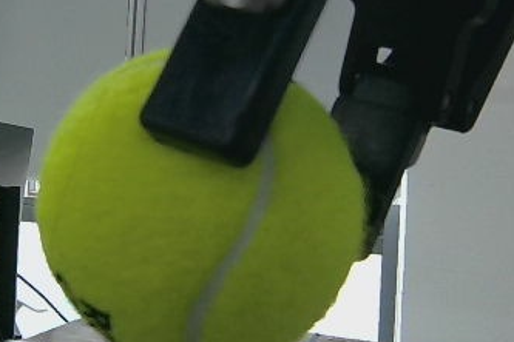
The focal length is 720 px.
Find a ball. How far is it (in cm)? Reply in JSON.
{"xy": [202, 262], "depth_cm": 13.1}
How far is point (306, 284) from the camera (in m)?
0.138
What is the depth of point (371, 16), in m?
0.200
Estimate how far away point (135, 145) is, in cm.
13.4
